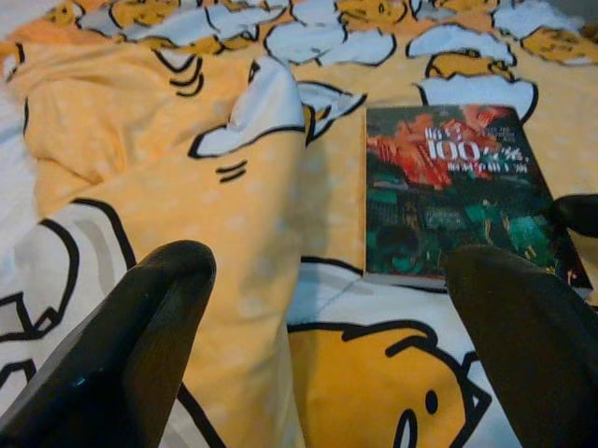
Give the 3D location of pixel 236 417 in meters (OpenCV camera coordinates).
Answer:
(-0.031, 0.089, 0.170)

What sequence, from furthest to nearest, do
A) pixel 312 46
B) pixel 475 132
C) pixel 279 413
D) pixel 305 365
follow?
1. pixel 312 46
2. pixel 475 132
3. pixel 305 365
4. pixel 279 413

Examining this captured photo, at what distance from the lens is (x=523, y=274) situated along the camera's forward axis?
0.248ft

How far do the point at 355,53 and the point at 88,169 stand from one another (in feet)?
1.180

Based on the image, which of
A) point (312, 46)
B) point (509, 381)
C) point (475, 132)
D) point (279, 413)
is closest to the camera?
point (509, 381)

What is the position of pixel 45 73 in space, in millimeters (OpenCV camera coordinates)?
(-285, -164, 409)

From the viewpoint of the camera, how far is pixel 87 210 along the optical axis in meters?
0.251

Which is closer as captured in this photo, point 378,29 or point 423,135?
point 423,135

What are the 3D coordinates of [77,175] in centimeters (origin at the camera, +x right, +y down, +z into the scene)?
(-18.2, -3.7, 29.9)

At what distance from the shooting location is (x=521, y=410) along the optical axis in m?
0.073

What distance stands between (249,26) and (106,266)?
1.558 feet

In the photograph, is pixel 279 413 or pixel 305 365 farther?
pixel 305 365

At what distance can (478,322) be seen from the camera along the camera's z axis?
8.8cm

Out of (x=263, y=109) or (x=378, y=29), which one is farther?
(x=378, y=29)

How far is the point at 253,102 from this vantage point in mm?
300

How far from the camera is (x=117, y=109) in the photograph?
1.143 ft

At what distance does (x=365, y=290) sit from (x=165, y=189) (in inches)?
5.88

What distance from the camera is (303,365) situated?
8.76 inches

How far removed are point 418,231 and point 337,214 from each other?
0.061 metres

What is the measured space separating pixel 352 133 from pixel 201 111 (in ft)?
0.467

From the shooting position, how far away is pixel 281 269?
0.673 ft

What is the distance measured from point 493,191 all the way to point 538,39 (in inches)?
14.98

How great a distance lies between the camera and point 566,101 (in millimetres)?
410
